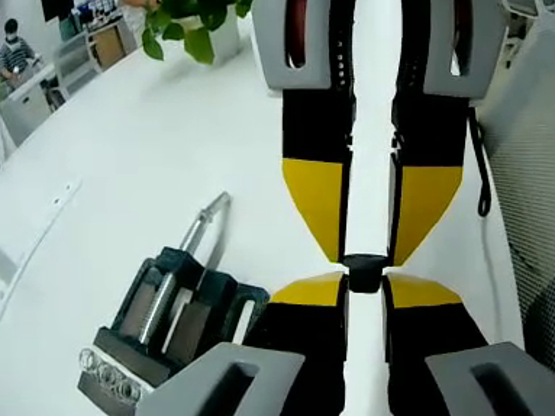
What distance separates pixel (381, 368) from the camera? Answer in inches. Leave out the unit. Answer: 6.9
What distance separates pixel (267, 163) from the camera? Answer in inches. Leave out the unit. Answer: 13.8
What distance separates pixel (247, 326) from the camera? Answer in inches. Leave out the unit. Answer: 8.8
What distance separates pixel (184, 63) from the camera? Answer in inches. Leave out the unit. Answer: 29.6
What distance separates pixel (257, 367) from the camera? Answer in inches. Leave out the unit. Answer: 2.5
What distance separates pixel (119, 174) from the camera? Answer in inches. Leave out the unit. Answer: 16.7
